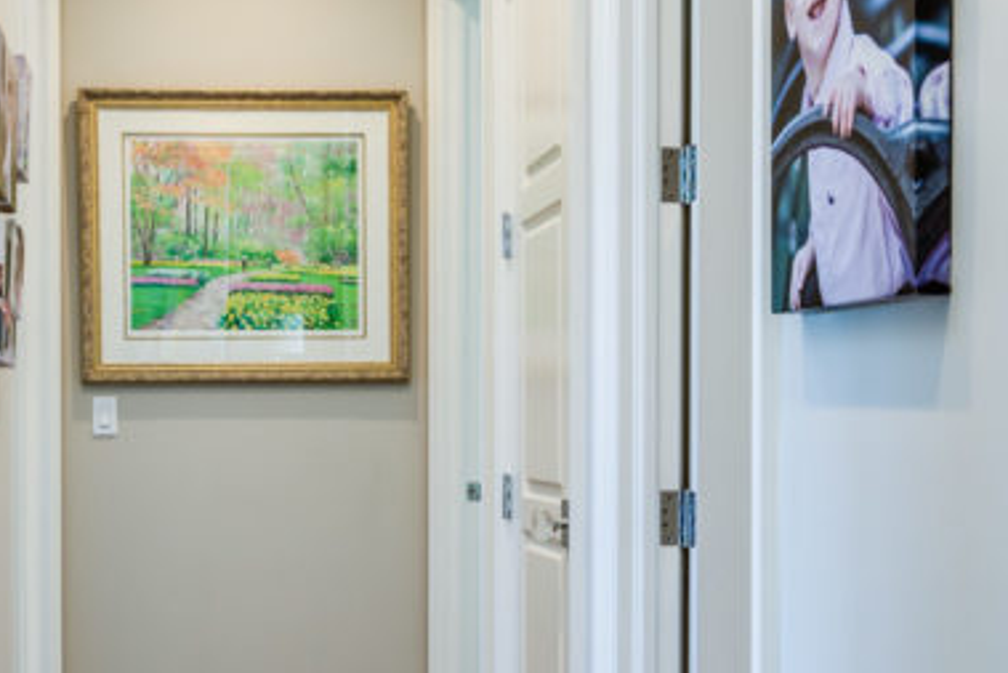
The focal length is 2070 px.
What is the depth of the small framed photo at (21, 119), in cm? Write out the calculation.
Opposite edges: (21, 53), (24, 185)
Physical size ≈ 28.9 cm
Apparent size = √((24 - 21)² + (185 - 53)²) = 132 px
Depth = focal length × physical size / apparent size = 2070 × 28.9 / 132 = 453.2 cm
